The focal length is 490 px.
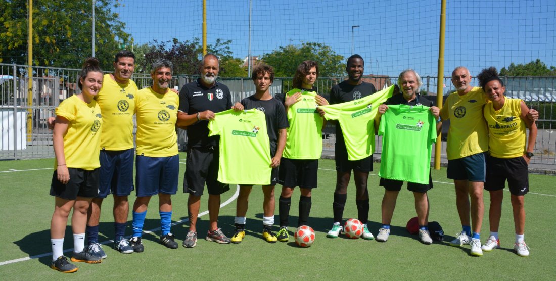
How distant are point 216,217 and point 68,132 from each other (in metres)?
2.07

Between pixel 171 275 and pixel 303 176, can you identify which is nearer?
pixel 171 275

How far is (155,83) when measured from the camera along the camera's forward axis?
18.4ft

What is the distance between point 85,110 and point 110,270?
5.30 ft

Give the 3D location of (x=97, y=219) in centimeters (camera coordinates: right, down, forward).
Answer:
(-198, 87, 541)

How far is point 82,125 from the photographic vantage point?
4.84 metres

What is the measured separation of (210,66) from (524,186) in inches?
154

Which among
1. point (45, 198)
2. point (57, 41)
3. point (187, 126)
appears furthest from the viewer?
point (57, 41)

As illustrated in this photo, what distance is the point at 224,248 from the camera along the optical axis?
5805mm

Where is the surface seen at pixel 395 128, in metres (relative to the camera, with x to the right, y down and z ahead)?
(1.44, -0.15, 6.06)

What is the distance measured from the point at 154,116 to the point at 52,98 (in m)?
11.3

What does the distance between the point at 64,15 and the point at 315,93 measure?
2319 cm

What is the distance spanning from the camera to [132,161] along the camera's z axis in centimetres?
567

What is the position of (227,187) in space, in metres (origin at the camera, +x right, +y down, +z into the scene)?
(-0.62, 0.57, 6.04)

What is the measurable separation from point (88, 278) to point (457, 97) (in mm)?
4564

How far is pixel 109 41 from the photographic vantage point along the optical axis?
26.8 meters

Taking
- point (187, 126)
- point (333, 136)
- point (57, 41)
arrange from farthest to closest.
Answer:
point (57, 41), point (333, 136), point (187, 126)

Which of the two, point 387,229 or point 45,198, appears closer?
point 387,229

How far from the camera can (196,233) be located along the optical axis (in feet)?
20.8

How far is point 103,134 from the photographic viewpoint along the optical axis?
5.28 meters

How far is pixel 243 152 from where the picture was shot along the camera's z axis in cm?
589

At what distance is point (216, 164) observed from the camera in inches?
234

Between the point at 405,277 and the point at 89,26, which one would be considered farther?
the point at 89,26
